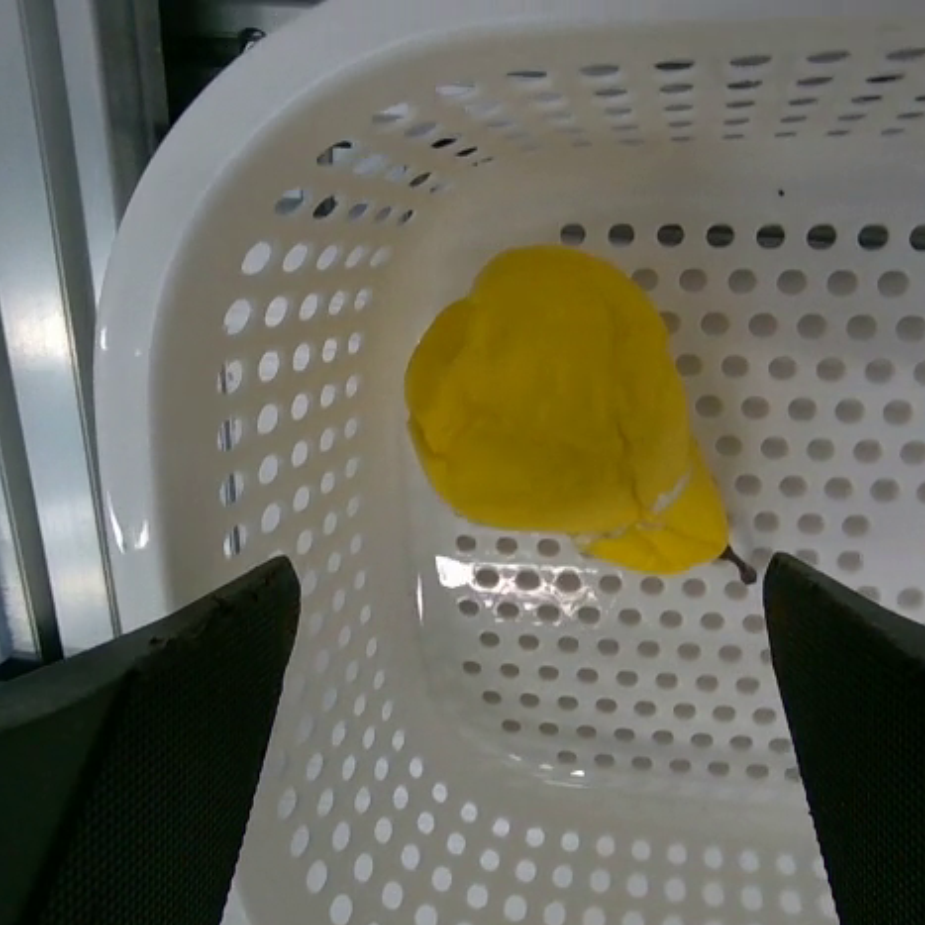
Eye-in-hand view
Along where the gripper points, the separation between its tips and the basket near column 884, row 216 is 8.0 cm.
